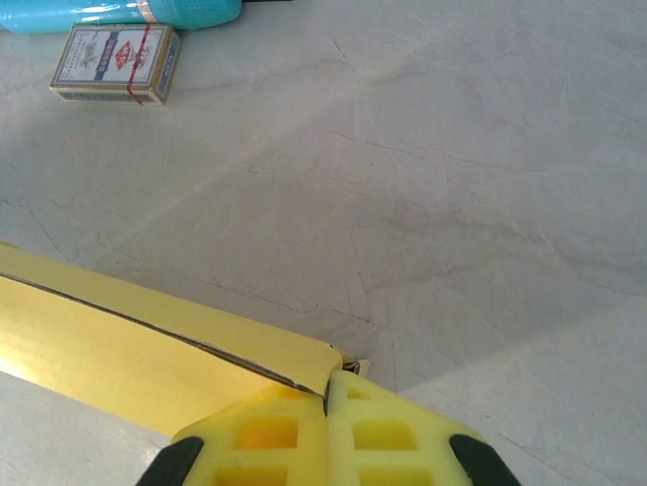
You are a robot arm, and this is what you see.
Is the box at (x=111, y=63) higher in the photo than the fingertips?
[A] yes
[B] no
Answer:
A
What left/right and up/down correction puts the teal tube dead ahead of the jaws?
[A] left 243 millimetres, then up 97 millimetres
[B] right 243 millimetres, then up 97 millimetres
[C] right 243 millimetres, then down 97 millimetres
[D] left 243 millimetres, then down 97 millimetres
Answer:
A
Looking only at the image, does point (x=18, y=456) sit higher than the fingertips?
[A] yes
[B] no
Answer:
B
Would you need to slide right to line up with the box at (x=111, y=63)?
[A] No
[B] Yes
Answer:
A
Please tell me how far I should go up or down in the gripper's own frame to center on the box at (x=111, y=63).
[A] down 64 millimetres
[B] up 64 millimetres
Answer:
B
